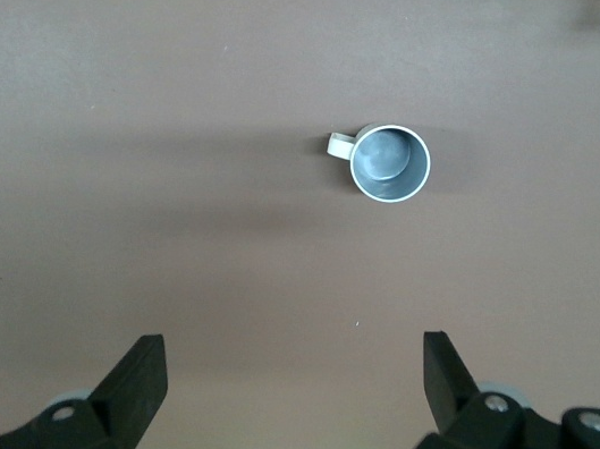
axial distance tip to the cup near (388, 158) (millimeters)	386
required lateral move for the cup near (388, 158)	right
